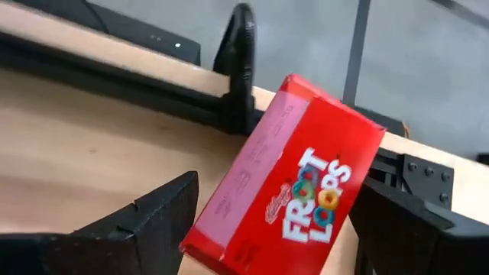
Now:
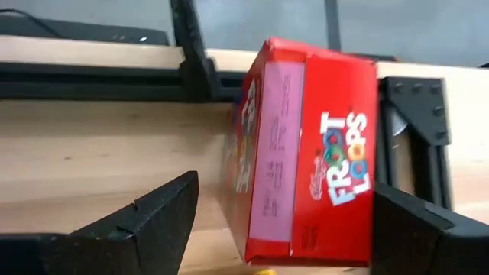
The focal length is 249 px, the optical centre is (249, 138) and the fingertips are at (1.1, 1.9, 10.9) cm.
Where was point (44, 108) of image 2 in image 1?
[85, 99]
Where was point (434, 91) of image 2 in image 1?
[445, 178]
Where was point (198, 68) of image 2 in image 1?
[240, 102]
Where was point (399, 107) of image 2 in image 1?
[407, 183]
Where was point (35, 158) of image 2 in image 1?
[62, 142]
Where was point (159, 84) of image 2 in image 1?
[198, 106]
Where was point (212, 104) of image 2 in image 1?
[241, 137]
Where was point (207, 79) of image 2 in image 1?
[245, 114]
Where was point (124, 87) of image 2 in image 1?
[166, 101]
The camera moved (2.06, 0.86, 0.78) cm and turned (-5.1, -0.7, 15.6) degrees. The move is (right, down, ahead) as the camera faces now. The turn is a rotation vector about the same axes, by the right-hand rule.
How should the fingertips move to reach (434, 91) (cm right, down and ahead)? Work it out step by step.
Same point in image 1: (445, 178)
Lens distortion: small, but the point shifts too little to triangulate reliably
Depth ≈ 22.0 cm
Right of the camera ≈ 16.5 cm
Down from the camera ≈ -4.2 cm
From the fingertips = (right, down, depth) − fingertips = (16.5, -4.2, 22.0) − (1.1, 1.9, 10.9) = (15.4, -6.1, 11.1) cm
Would closing now pinch that exact spot? no
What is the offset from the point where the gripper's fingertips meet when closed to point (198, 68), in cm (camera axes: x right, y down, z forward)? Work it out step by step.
Same point in image 1: (240, 102)
Lens distortion: small
With the camera's turn undone = (240, 102) rotated by (5.1, 0.7, -15.6) degrees = (230, 83)
Shift in x = 230 − 198 = 32 px
Pixels from centre = 230 − 249 = -19 px
Depth = (focal length × move right − pixels from centre × move ahead) ÷ shift = (249 × 2.06 − (-19) × 0.78) ÷ 32 = (512.94 − (-14.82)) ÷ 32 = 527.76 ÷ 32 = 16.5 cm
Right of the camera = (x − centre x) × depth ÷ focal length = (198 − 249) × 16.5 ÷ 249 = -3.4 cm
Down from the camera = (y − centre y) × depth ÷ focal length = (68 − 138) × 16.5 ÷ 249 = -4.6 cm
From the fingertips = (right, down, depth) − fingertips = (-3.4, -4.6, 16.5) − (1.1, 1.9, 10.9) = (-4.5, -6.5, 5.6) cm
Would closing now pinch that exact spot? no
